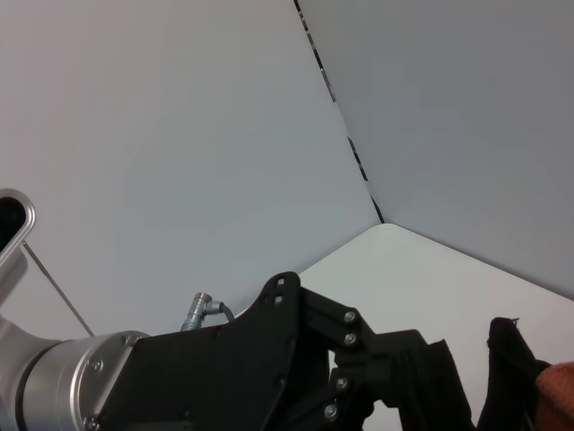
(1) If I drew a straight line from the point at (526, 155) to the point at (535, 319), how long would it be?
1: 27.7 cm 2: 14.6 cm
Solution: 2: 14.6 cm
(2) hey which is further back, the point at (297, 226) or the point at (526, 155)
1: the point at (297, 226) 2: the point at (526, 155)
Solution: 1: the point at (297, 226)
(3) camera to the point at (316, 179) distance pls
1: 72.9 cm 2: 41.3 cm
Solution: 1: 72.9 cm
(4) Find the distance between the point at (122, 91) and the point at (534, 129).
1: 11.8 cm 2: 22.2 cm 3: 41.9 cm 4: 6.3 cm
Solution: 3: 41.9 cm
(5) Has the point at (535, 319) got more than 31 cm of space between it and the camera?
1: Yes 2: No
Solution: 1: Yes
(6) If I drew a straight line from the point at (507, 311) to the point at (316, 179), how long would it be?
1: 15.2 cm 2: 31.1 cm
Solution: 2: 31.1 cm
